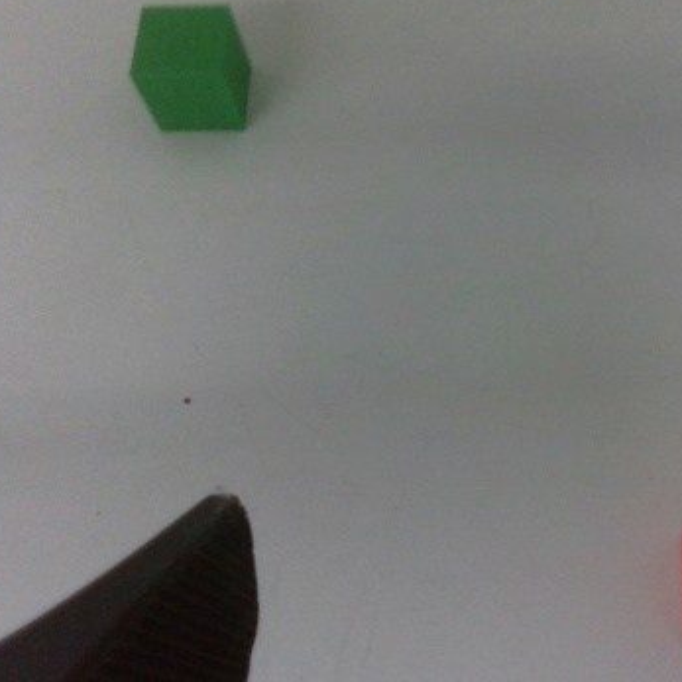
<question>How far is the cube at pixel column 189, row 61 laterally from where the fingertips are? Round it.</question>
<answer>6 inches left.</answer>
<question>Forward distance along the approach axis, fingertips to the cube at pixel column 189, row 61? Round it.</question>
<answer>16 inches along the approach axis.</answer>
